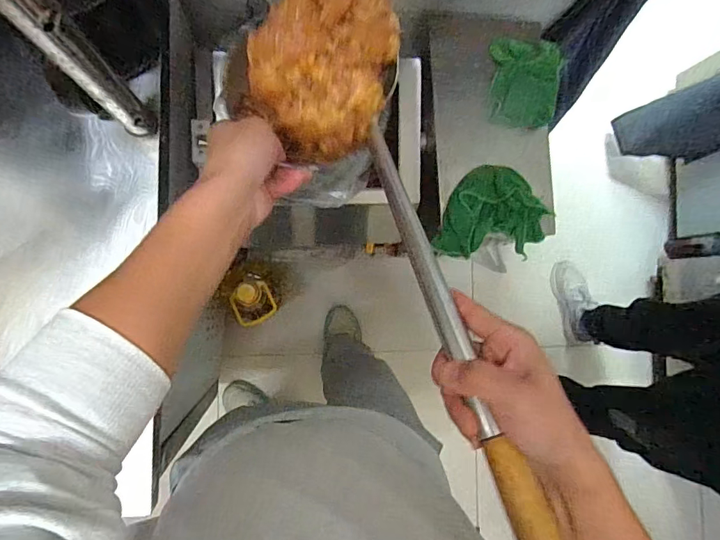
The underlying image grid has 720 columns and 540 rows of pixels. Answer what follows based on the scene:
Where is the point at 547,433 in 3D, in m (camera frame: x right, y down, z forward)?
(0.127, 0.111, 0.302)

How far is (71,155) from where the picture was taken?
602mm

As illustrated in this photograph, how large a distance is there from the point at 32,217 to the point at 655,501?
188.9 centimetres

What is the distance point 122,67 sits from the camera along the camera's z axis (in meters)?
0.580

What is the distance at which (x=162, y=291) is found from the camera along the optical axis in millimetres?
297

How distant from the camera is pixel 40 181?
1.950 feet

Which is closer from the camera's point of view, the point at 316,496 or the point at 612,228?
the point at 316,496

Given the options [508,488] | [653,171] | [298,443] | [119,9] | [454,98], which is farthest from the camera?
[653,171]

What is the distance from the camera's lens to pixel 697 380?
2.849 ft

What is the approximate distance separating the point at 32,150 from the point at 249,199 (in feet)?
1.428

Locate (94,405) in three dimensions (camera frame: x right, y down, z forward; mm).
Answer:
(-151, 77, 254)

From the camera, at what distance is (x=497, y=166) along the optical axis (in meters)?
0.785

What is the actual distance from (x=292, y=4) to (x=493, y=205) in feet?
1.663

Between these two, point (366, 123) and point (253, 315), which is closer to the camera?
point (366, 123)

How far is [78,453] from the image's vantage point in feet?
0.803

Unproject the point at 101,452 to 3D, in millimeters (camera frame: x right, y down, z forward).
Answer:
(-149, 106, 258)

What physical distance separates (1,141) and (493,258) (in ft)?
3.164

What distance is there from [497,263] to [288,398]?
0.773 metres

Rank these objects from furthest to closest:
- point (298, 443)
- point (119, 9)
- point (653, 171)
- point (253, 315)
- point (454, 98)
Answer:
point (653, 171)
point (253, 315)
point (454, 98)
point (119, 9)
point (298, 443)

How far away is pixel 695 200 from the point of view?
148.7cm

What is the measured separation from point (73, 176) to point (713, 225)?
5.728 ft

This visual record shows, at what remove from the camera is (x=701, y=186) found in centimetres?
146.1

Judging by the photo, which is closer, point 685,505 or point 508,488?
point 508,488
